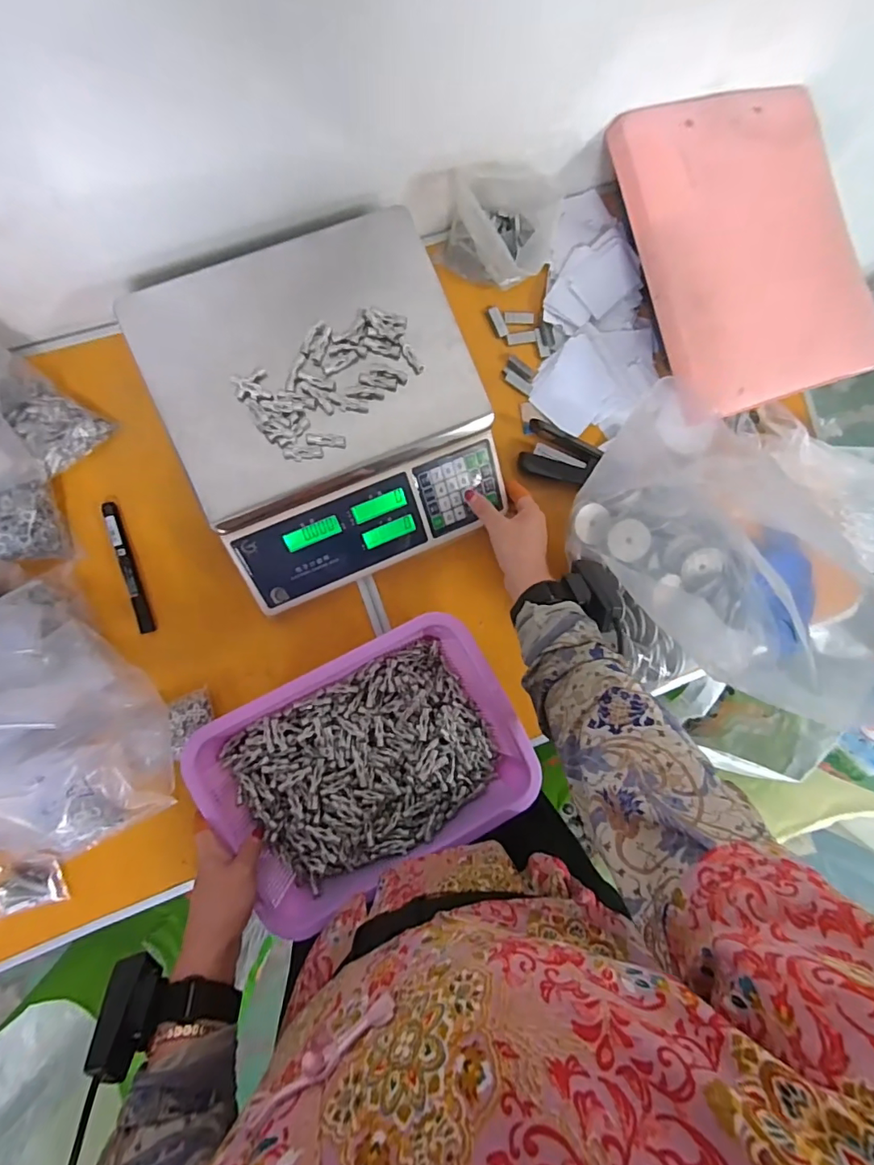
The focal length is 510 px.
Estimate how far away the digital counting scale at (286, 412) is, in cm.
50.9
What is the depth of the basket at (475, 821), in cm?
52.6
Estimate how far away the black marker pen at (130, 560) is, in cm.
53.3
